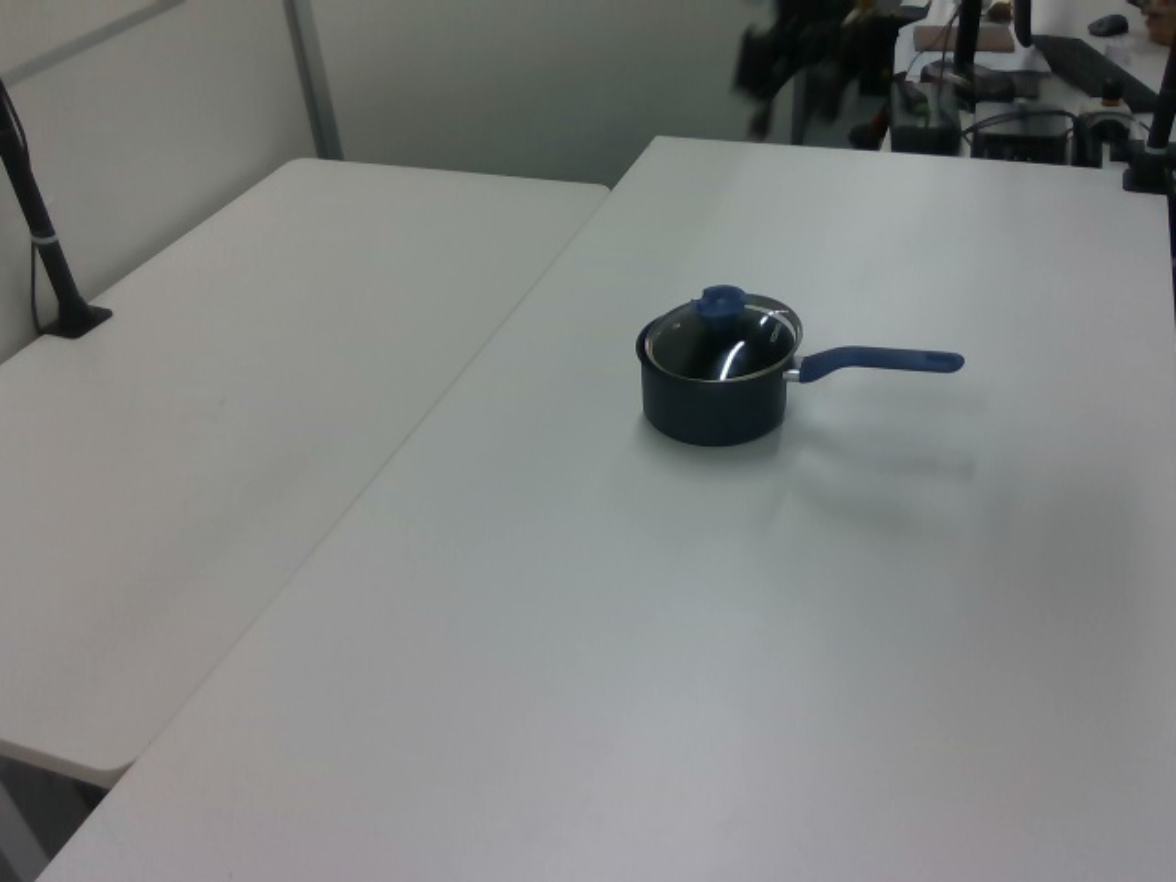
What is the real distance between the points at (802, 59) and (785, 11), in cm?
4.8
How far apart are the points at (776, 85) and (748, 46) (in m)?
0.047
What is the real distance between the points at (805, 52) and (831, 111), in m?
0.095
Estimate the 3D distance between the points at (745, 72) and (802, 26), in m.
0.065
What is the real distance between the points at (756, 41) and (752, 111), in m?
0.071
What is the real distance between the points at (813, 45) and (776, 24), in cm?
4.0
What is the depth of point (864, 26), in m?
1.082
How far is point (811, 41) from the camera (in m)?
1.044
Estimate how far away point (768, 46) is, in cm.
102.9
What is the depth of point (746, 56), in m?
1.042
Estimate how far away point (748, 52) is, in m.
1.039
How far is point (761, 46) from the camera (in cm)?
102.4
